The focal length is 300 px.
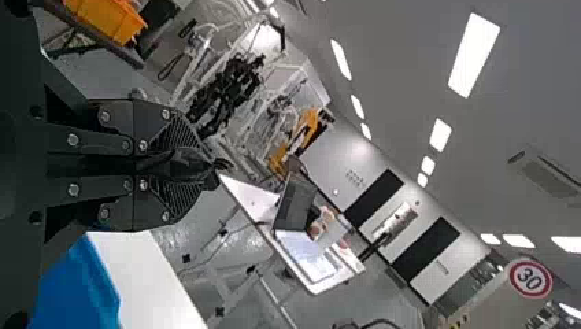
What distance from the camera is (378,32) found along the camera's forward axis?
391.4 centimetres

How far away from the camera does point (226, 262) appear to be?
7.476 feet

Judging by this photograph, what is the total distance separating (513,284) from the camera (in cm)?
383.4

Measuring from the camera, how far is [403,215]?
8.976 m

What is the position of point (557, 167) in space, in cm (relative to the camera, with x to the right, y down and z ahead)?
(279.8, 5.1, 315.3)

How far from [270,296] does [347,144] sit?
7019mm

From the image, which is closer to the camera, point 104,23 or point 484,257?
point 104,23

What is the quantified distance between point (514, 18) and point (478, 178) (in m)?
3.720

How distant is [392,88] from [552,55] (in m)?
2.902

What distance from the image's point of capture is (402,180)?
29.241 feet

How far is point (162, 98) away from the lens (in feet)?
13.994

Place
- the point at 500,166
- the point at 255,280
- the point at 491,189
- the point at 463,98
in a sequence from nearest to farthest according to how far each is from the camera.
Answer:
the point at 255,280 → the point at 463,98 → the point at 500,166 → the point at 491,189

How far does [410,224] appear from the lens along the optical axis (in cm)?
904.0

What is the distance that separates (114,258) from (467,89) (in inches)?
145.63

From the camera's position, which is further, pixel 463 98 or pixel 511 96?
pixel 463 98

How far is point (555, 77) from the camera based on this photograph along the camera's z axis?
91.43 inches

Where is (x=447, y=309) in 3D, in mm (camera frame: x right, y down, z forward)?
(4491, 4314, 8709)

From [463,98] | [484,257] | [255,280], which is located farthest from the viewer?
[484,257]

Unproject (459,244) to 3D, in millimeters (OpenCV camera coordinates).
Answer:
(4962, 2463, 8916)

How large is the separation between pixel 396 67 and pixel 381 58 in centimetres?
28.9

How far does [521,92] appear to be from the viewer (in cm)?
274.9

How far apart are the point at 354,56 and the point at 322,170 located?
4097 millimetres

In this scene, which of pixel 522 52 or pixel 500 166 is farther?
pixel 500 166
